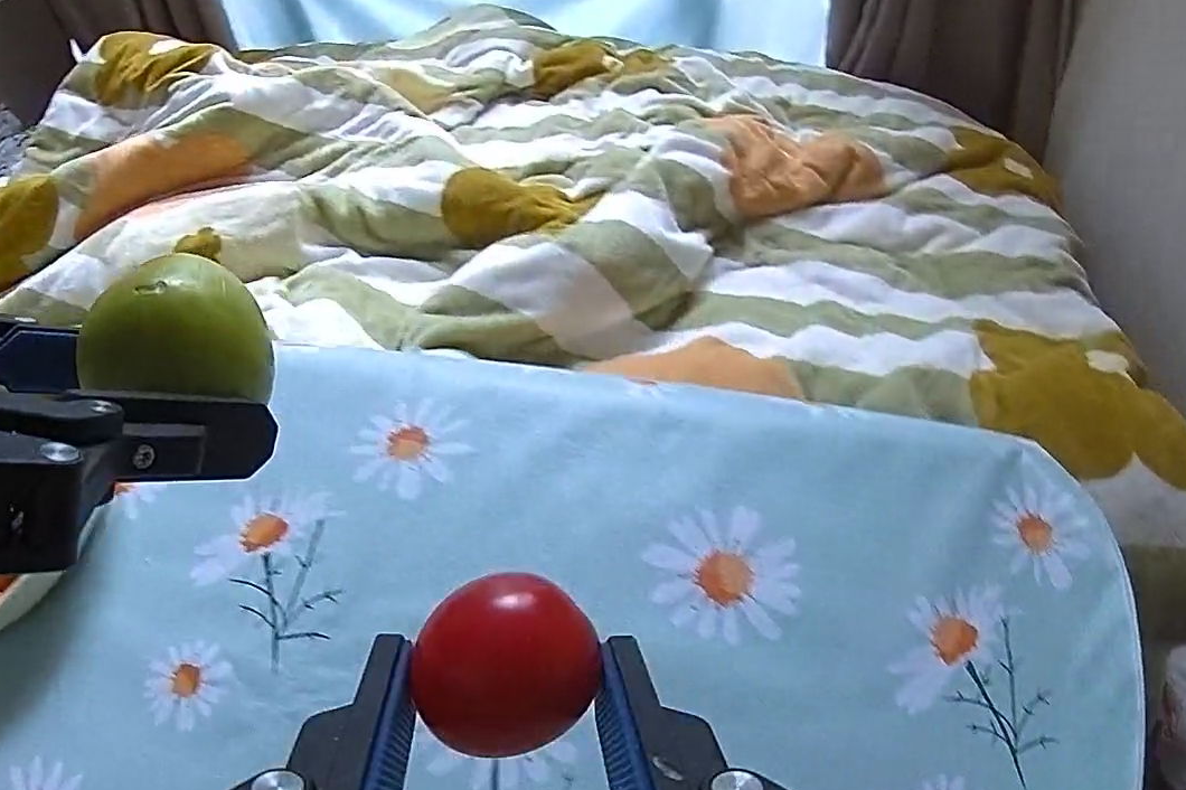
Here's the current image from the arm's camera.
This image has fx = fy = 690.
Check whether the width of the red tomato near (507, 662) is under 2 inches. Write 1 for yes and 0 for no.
1
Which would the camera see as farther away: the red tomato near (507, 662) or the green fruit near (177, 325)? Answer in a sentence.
Measured from the camera, the farther of the red tomato near (507, 662) and the green fruit near (177, 325) is the green fruit.
